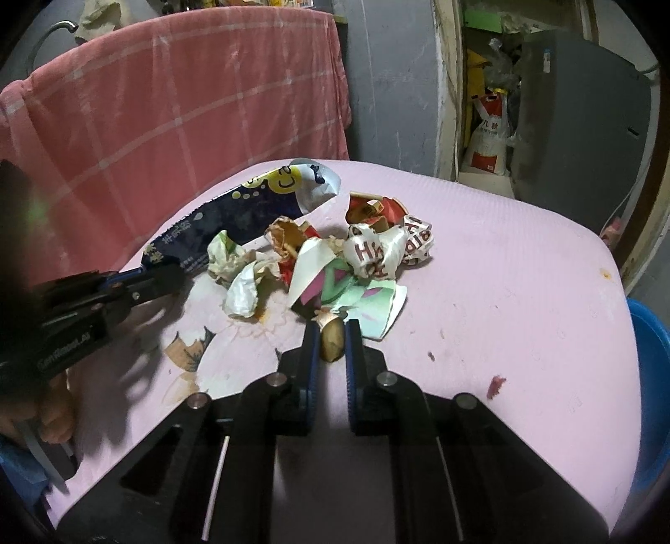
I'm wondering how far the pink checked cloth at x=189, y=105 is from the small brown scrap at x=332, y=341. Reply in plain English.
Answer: I get 11.9 in.
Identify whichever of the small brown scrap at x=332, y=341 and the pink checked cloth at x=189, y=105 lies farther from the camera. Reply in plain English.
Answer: The pink checked cloth is farther.
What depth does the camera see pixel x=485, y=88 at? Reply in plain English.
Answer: 38.4 in.
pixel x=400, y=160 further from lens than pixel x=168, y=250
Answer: Yes.
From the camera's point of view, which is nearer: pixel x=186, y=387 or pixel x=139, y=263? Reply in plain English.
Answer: Pretty sure it's pixel x=186, y=387.
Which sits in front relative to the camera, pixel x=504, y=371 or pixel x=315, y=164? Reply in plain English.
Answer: Closer: pixel x=504, y=371
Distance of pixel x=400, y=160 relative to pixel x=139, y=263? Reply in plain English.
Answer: Roughly 24.5 in in a straight line.
